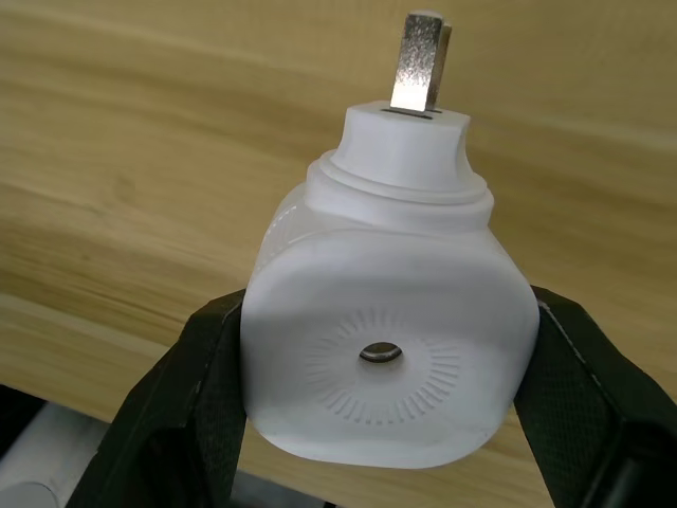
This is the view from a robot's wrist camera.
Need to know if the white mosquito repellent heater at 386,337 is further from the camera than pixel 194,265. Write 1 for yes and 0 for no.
0
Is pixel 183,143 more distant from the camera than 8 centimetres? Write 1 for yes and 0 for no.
1
